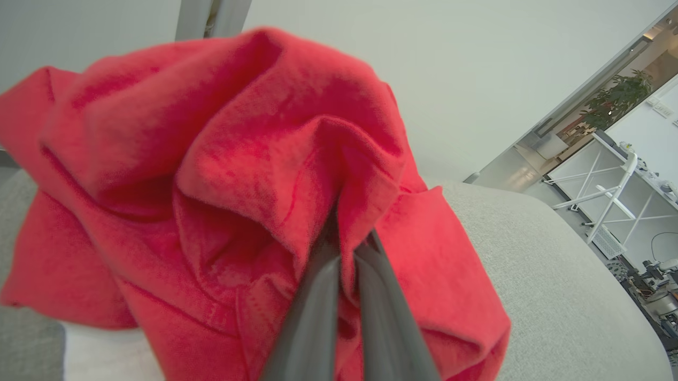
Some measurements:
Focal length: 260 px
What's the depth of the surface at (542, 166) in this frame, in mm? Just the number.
2984
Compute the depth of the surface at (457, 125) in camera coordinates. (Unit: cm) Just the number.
78.5
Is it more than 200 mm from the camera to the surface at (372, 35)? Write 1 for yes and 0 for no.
1
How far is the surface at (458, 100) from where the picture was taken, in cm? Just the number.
70.8
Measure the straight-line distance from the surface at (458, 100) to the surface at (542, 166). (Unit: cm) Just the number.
301.2
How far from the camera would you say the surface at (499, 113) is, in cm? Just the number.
80.4
